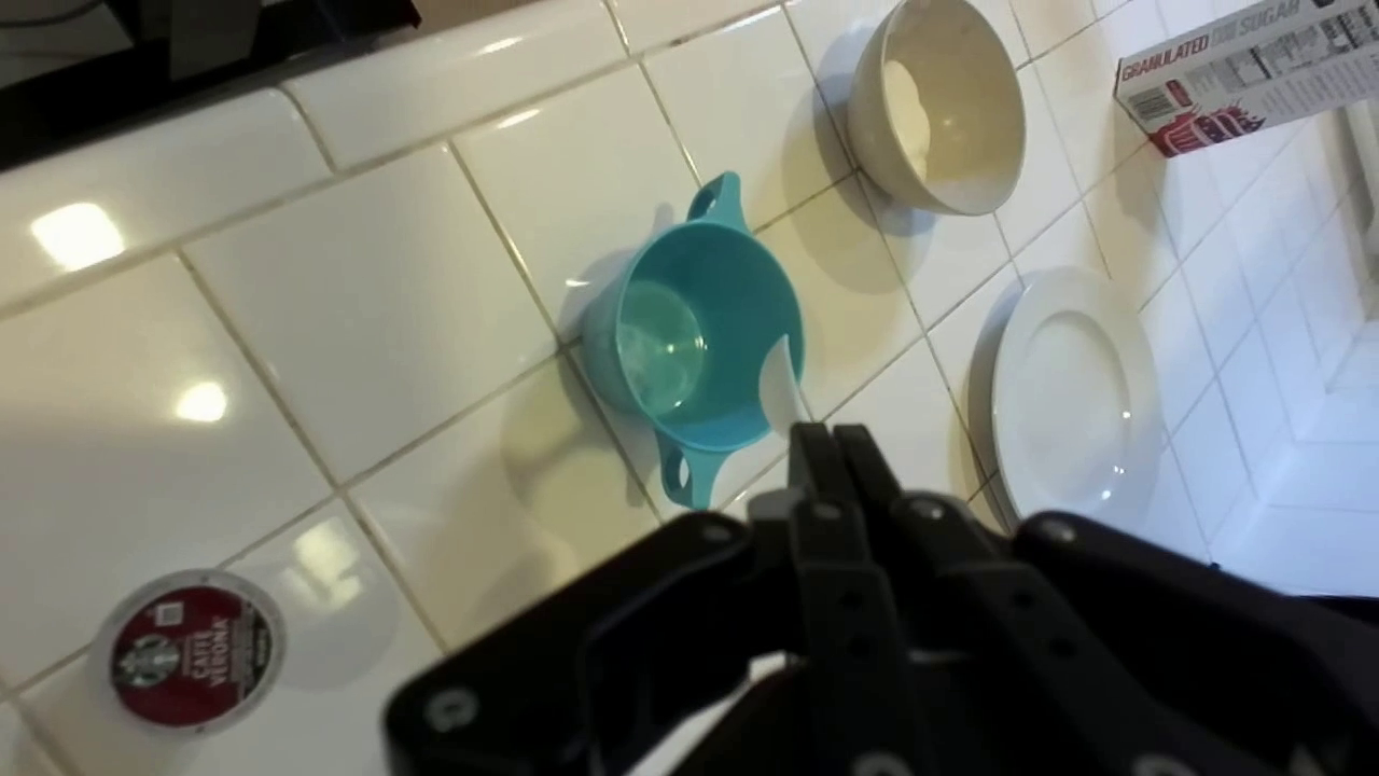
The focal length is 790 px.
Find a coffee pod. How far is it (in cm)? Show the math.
Location: (192, 652)
Opposite edges: (134, 593), (253, 707)
Span in the image = sqrt((253 - 134)^2 + (707 - 593)^2) = 165 px
Real span ≈ 4.8 cm
Distance from the camera = focal length * real span / span in the image = 790 * 4.8 / 165 = 23.0 cm
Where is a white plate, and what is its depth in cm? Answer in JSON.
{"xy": [1077, 400], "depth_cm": 57.5}
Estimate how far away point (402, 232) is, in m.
0.32
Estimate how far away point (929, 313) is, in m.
0.50
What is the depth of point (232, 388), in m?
0.28
